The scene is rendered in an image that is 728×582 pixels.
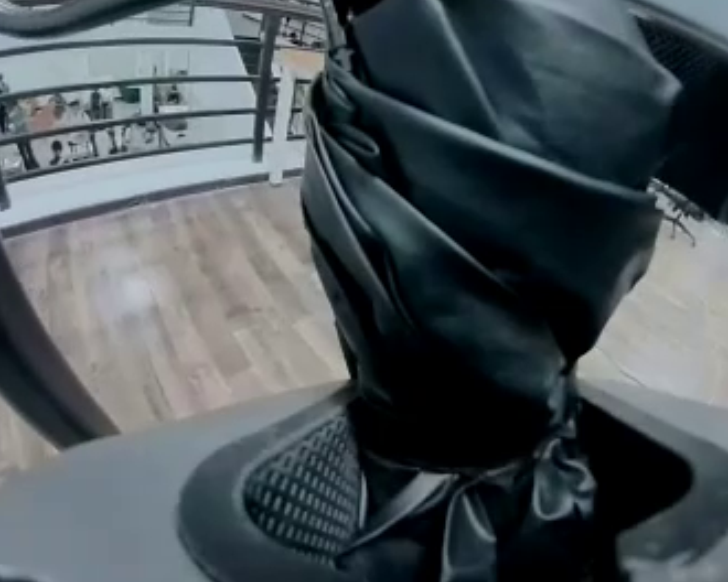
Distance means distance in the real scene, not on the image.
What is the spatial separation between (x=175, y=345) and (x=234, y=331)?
208 millimetres

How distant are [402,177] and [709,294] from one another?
3.307m

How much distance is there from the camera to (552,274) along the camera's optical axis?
0.069 meters

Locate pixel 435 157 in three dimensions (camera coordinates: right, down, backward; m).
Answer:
(0.015, -0.030, -0.068)

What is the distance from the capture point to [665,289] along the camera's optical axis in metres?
1.831

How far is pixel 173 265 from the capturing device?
139.4cm

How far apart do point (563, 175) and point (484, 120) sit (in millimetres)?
22

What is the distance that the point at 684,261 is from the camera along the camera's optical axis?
2.163m

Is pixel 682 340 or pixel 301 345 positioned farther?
pixel 682 340

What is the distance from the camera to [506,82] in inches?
2.33

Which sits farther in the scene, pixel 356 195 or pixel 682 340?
pixel 682 340

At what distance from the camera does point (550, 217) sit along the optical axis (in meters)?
0.064

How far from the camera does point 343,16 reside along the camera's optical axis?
72 millimetres

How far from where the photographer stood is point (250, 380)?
1.127m

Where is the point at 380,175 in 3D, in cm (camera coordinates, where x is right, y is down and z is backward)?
(0.3, -2.7, -7.6)

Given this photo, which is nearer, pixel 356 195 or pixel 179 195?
pixel 356 195
